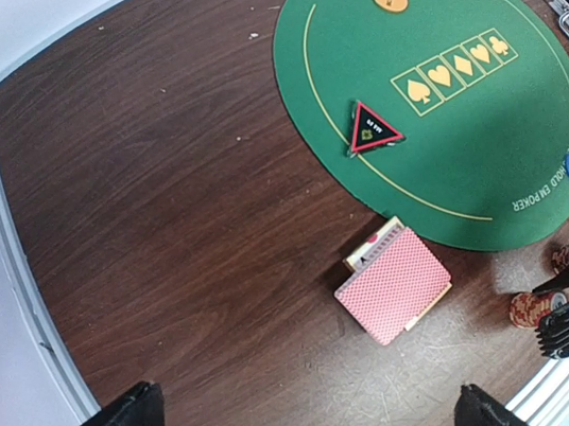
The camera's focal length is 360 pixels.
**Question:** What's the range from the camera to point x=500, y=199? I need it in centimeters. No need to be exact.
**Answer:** 36 centimeters

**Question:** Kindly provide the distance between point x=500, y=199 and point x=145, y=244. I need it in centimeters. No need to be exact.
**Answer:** 39 centimeters

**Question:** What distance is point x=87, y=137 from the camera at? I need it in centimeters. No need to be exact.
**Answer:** 36 centimeters

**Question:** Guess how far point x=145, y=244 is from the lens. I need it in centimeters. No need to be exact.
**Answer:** 34 centimeters

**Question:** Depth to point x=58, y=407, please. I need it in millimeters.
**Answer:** 301 millimeters

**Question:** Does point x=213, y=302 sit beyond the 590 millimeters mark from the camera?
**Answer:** No

